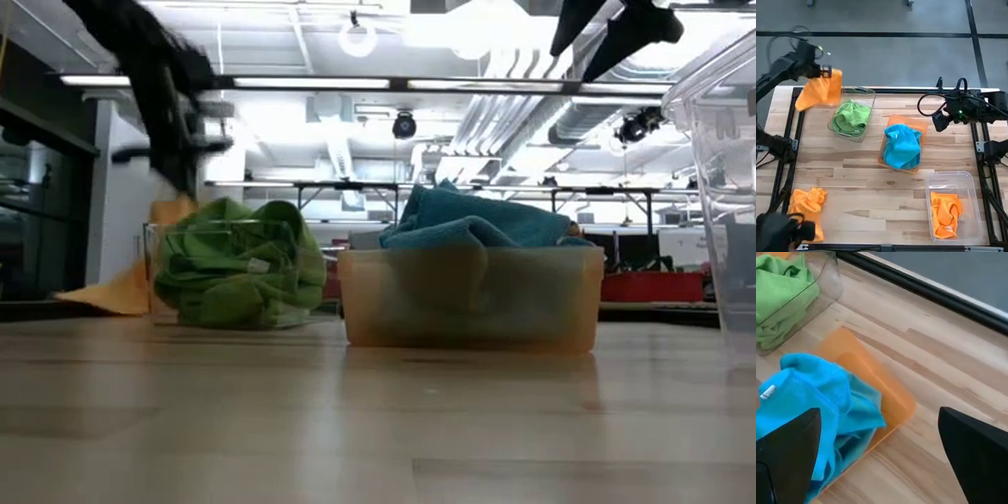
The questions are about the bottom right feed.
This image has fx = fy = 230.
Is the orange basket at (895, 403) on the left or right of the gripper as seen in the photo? Looks like right.
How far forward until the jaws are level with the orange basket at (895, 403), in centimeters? Approximately 25.8 centimeters.
